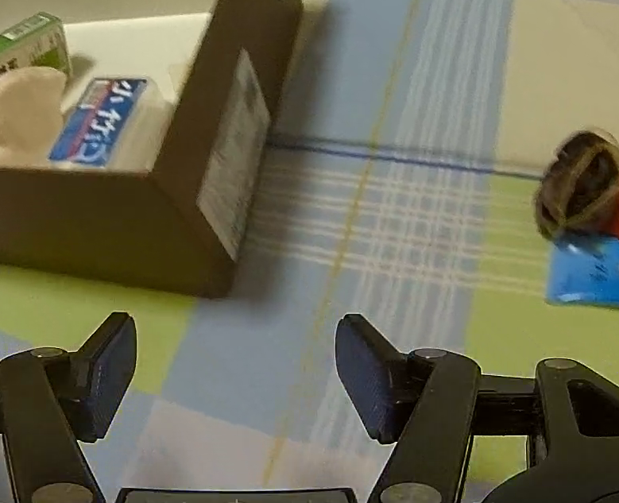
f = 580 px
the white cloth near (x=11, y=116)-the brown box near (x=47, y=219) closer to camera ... the brown box
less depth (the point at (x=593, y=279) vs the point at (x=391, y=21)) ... the point at (x=593, y=279)
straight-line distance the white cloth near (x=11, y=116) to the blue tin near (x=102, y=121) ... 6.4 cm
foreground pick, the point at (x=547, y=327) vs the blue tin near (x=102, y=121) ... the point at (x=547, y=327)
